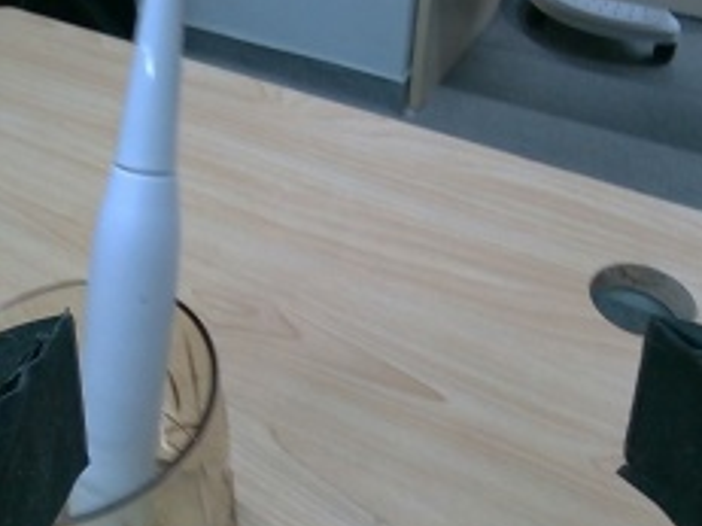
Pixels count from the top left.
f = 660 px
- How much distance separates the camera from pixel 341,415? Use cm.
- I'd estimate 27.7 cm.
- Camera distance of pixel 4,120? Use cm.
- About 42.6 cm.
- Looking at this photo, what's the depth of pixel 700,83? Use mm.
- It's 1634 mm away.
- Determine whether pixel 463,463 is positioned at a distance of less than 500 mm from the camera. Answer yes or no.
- Yes
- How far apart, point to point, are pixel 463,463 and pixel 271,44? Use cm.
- Straight line: 143.9 cm.
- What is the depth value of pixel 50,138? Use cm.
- About 41.3 cm from the camera.
